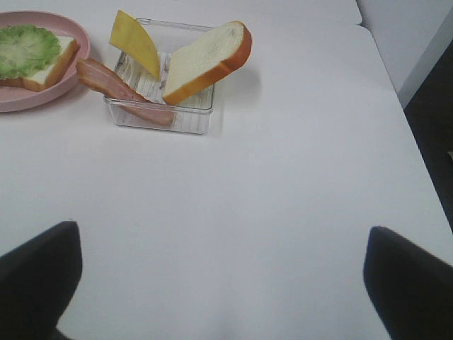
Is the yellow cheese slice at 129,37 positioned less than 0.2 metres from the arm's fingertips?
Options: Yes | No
No
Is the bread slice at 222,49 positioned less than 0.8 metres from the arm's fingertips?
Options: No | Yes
Yes
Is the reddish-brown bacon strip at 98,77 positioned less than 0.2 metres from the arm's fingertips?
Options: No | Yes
No
